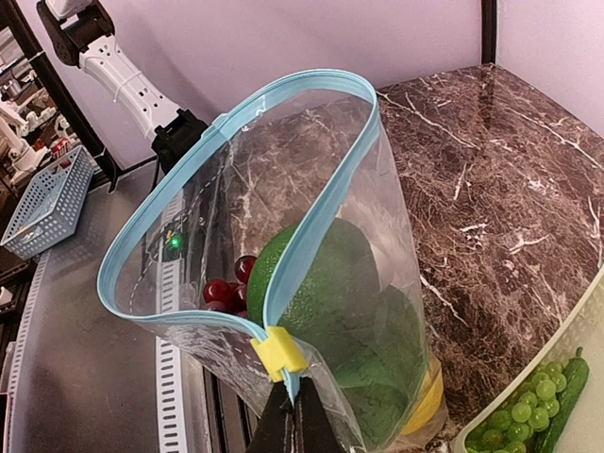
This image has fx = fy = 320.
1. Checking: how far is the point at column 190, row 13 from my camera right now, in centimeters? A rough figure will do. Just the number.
50
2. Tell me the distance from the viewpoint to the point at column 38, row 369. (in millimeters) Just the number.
398
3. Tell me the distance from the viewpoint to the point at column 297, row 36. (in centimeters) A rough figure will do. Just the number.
58
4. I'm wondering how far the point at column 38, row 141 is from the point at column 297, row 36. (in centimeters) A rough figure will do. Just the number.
103
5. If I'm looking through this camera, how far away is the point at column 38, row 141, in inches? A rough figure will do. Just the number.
36
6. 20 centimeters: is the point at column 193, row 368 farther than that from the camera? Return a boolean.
true
